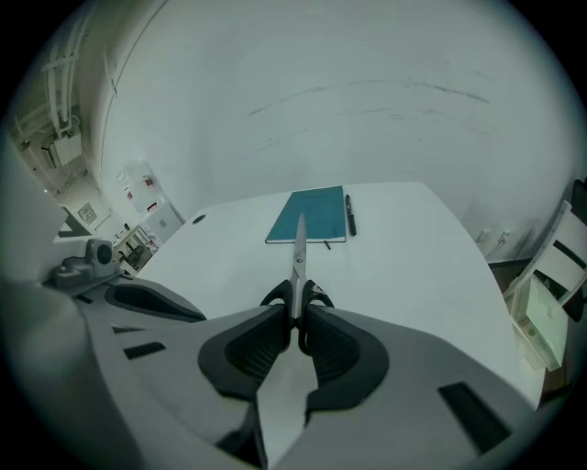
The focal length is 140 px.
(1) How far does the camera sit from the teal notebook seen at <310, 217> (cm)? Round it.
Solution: 29 centimetres
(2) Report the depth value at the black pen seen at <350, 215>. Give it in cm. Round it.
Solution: 26 centimetres
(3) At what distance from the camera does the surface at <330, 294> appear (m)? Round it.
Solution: 0.16 metres
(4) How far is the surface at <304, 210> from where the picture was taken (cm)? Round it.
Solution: 31 centimetres
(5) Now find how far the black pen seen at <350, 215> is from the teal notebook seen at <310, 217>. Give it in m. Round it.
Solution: 0.08 metres
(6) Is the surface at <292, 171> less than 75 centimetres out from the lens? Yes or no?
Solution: yes
